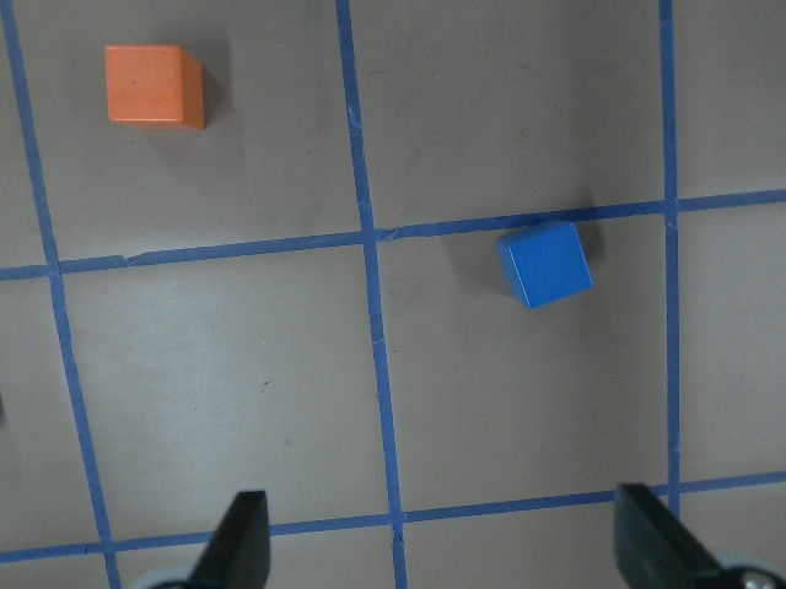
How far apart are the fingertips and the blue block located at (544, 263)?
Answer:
I'd put it at 267 millimetres.
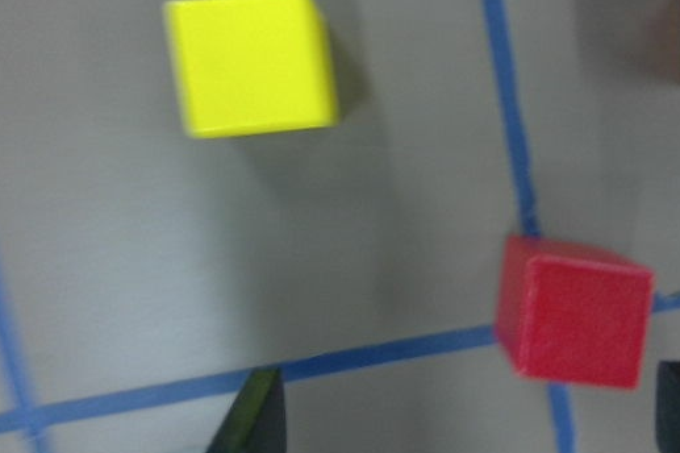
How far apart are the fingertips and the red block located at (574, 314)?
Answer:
I'd put it at 86 millimetres.
